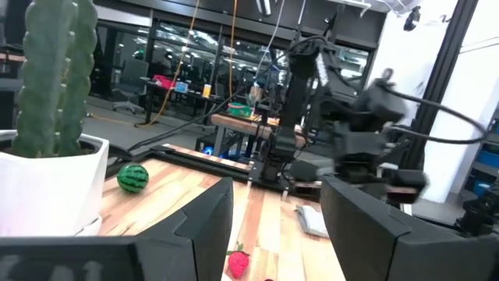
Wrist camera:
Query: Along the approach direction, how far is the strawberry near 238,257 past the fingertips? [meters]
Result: 0.200 meters.
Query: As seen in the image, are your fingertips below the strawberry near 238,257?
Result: No.
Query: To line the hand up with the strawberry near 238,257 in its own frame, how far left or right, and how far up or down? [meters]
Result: 0.032 meters to the left, then 0.235 meters down.
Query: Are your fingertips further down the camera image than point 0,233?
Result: No.
